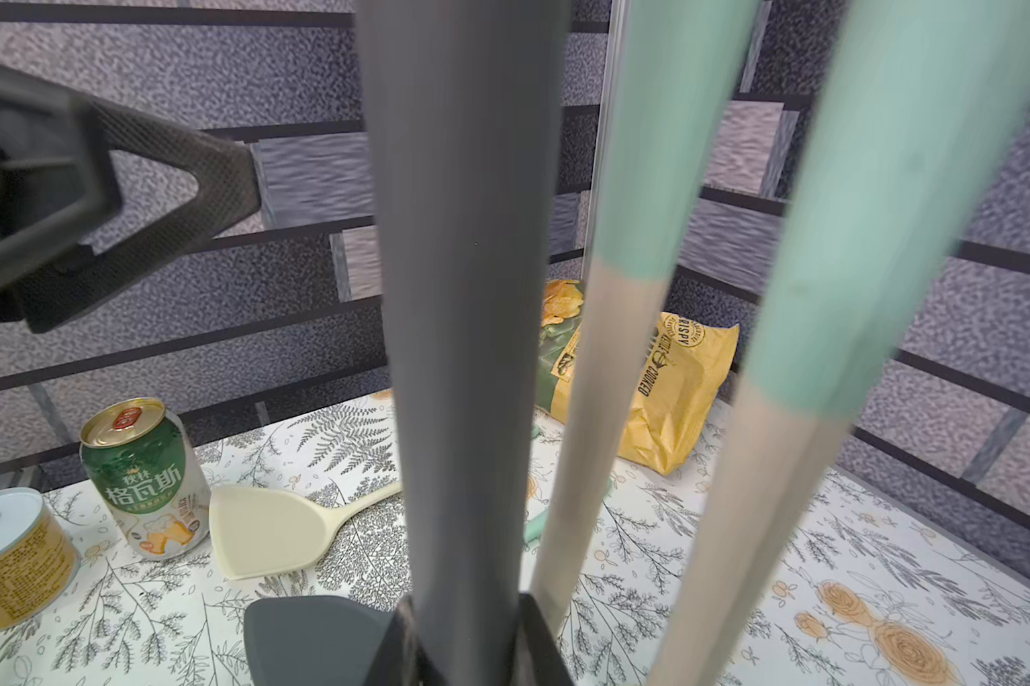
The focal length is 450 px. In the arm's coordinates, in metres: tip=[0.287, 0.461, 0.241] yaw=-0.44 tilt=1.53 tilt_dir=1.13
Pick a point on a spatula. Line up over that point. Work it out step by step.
Spatula: at (271, 531)
Where the gripper would land: below the picture
Error right in the picture ~ -0.154 m
Error up in the picture ~ 0.193 m
Picture right, in the arm's axes = (cos(yaw), sin(yaw)) = (cos(-0.44), sin(-0.44)) = (0.905, -0.426)
Picture up, in the arm's axes = (-sin(yaw), cos(yaw)) = (0.426, 0.905)
Move = error right * picture right + error up * picture up = -0.154 * (0.905, -0.426) + 0.193 * (0.426, 0.905) = (-0.057, 0.240) m
Goal = tip + move = (0.287, 0.461) + (-0.057, 0.240) = (0.230, 0.701) m
Length of the move = sqrt((-0.057)**2 + 0.240**2) = 0.247 m
Already lined up (within 0.02 m)? 0.247 >= 0.02, so no
